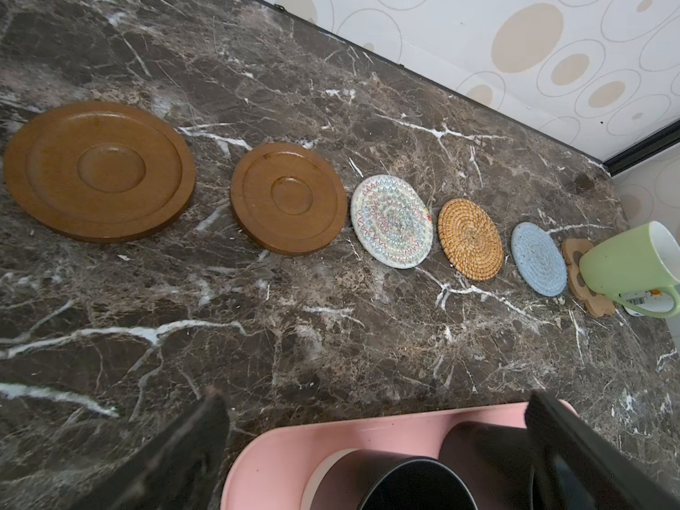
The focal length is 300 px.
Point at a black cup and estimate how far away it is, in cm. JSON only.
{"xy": [373, 480], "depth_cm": 15.2}
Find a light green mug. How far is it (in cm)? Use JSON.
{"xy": [638, 262], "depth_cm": 40.4}
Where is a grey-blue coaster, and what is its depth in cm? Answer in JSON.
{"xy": [536, 253], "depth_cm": 44.5}
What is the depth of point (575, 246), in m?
0.499
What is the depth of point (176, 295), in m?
0.228
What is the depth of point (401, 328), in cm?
30.7
